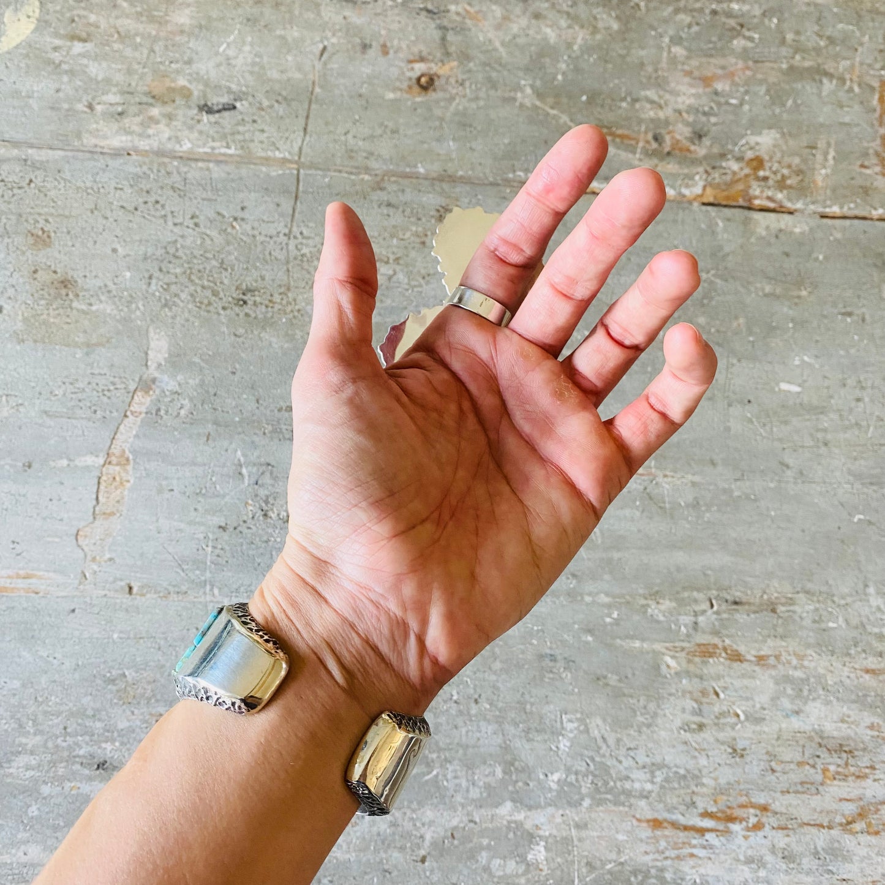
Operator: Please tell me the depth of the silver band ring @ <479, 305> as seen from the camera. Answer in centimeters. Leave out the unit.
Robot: 26.6
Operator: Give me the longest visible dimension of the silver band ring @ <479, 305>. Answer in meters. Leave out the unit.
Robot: 0.020
